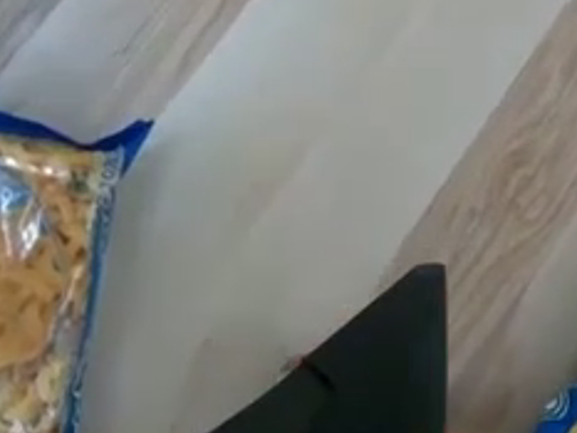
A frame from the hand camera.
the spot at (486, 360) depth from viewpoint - 27.5 cm
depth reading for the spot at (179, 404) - 26.3 cm
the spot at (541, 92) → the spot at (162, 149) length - 12.9 cm
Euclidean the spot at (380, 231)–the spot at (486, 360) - 5.9 cm
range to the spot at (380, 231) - 26.8 cm
